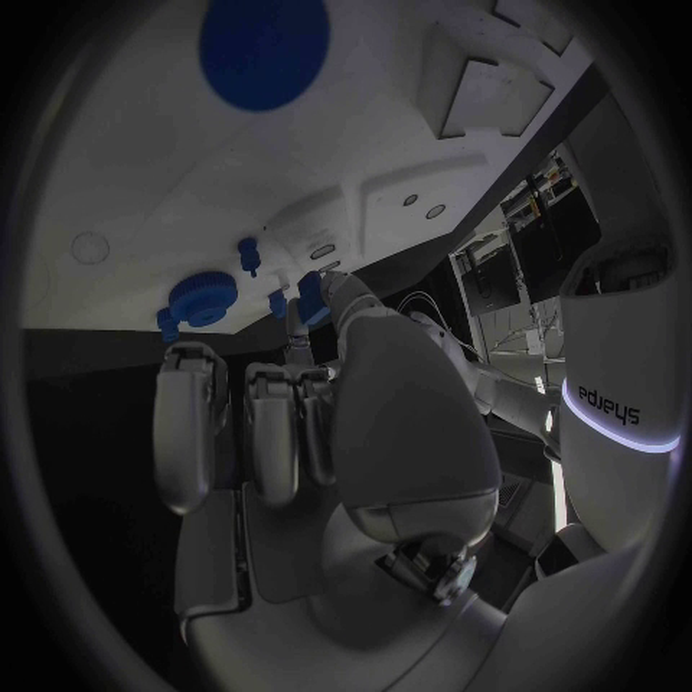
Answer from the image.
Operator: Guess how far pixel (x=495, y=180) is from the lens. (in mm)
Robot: Approx. 140 mm
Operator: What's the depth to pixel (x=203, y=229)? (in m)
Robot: Approx. 0.089 m
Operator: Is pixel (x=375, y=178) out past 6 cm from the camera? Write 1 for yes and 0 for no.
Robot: 1
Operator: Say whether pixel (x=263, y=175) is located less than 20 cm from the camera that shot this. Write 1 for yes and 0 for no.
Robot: 1
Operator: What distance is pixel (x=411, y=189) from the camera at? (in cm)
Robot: Approx. 12.3 cm
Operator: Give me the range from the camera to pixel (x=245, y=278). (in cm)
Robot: Approx. 16.4 cm
